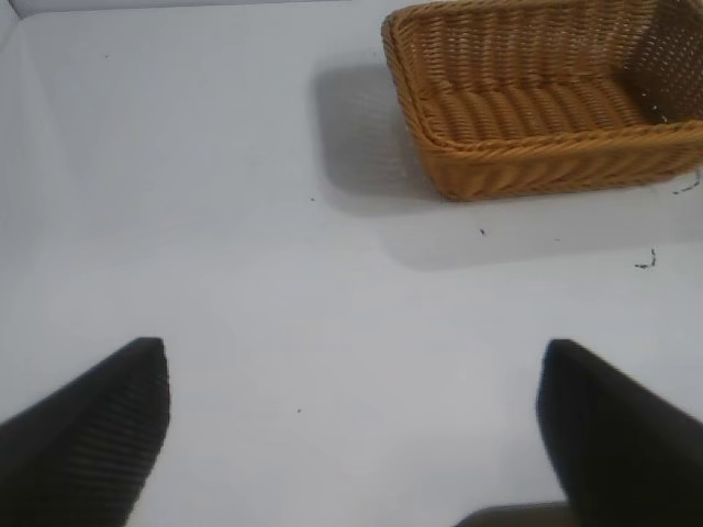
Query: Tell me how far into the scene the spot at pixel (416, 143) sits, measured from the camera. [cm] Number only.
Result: 37.7
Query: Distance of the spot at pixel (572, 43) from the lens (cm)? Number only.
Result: 49.5
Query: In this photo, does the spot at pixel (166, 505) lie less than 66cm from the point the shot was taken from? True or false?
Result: true
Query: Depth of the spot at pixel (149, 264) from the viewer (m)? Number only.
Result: 0.404
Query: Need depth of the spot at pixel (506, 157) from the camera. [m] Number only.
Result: 0.360
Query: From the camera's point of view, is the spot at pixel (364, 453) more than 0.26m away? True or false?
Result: true
